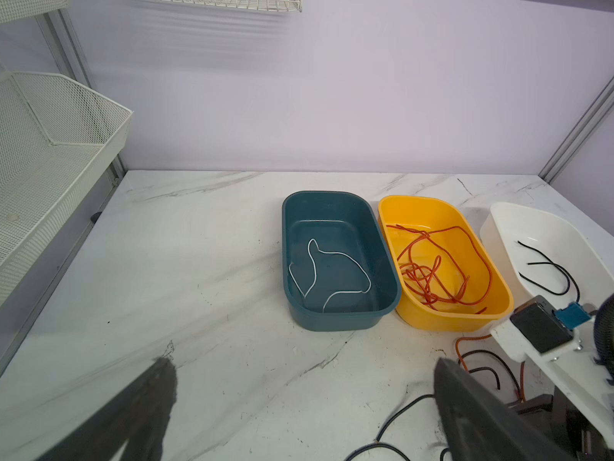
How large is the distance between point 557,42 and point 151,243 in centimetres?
91.8

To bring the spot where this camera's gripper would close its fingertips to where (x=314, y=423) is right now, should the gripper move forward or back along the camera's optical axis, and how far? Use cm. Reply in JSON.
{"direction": "forward", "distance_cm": 20.7}

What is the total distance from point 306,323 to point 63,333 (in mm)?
320

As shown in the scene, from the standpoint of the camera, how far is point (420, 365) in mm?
357

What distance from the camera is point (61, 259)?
42.2 centimetres

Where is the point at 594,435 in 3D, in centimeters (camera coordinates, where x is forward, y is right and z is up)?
(18.7, 20.6, -13.7)

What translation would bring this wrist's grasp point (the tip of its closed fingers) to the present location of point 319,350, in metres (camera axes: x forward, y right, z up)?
(0.263, 0.017, -0.104)

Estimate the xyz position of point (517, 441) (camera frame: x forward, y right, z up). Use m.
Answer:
(0.063, 0.051, -0.048)

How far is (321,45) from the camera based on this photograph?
51.0 centimetres

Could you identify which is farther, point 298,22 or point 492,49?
point 492,49

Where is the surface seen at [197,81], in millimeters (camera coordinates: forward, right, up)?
(527, -224, 285)

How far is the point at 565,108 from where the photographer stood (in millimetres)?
662

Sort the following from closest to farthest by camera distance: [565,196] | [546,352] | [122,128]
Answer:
1. [546,352]
2. [122,128]
3. [565,196]

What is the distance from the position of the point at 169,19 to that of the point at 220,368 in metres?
0.549

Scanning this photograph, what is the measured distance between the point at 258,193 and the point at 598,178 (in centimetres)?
88.7

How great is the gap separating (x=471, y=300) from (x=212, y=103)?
2.013 ft

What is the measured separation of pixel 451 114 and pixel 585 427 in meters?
0.616

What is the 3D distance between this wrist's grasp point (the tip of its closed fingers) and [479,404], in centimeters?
5.4

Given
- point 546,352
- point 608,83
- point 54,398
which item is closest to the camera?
point 546,352

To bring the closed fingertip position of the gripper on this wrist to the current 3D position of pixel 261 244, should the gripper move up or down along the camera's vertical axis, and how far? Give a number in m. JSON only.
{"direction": "up", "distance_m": 0.027}

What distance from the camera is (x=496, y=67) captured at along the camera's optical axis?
57.5 cm

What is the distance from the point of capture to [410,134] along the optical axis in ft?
2.163

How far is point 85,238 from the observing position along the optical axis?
1.507ft

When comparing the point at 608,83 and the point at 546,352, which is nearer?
the point at 546,352

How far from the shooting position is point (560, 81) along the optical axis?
613 millimetres

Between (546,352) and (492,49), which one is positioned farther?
(492,49)

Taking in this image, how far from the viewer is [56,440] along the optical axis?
0.893 ft
